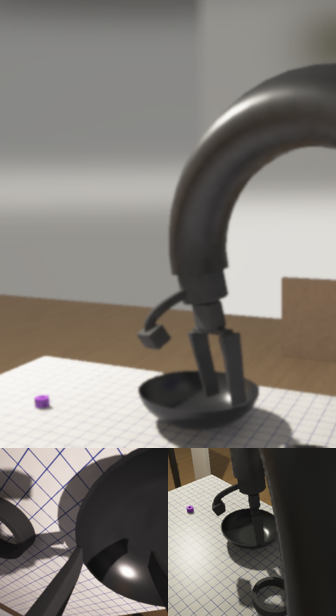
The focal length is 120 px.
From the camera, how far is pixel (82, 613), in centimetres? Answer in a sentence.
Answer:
It's about 32.3 centimetres away.
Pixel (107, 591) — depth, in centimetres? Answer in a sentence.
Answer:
It's about 23.2 centimetres away.
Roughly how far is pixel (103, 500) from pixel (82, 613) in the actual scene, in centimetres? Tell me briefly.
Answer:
Roughly 31.4 centimetres.
